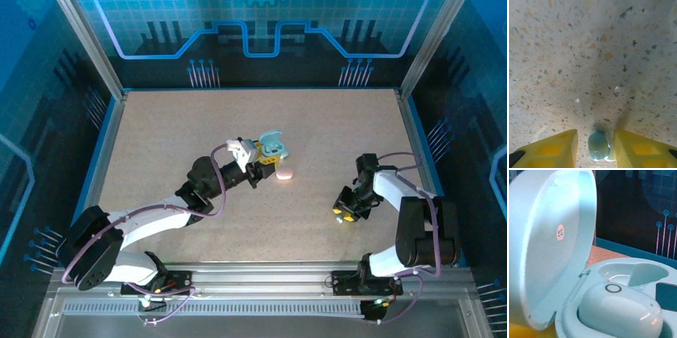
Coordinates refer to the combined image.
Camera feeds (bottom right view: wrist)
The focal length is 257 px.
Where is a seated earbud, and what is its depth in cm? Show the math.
Pixel: (619, 315)
Opposite edges: (583, 294), (661, 332)
Span in pixels = sqrt((661 - 583)^2 + (332 - 294)^2) = 87 px
Real span ≈ 2.0 cm
Distance from the camera = focal length * real span / span in pixels = 257 * 2.0 / 87 = 5.9 cm
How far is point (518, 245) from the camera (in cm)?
4.6
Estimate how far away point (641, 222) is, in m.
0.777
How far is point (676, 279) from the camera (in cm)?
8.4
